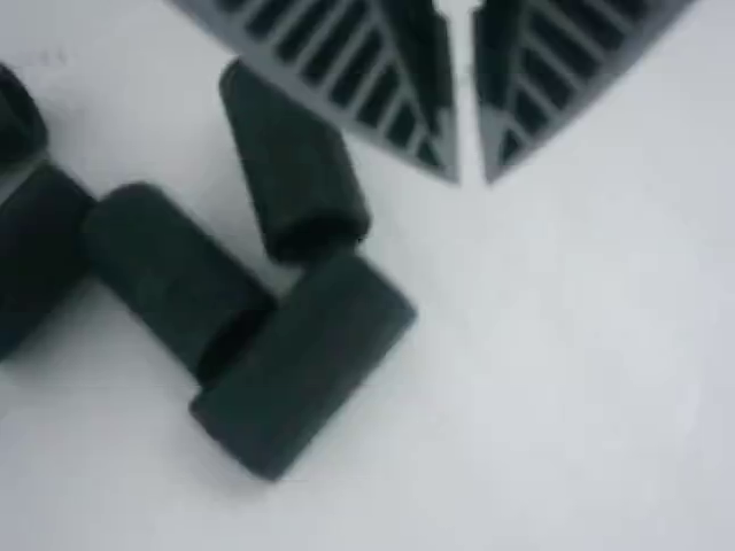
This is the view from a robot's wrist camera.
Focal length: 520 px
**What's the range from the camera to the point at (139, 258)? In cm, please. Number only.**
15.0

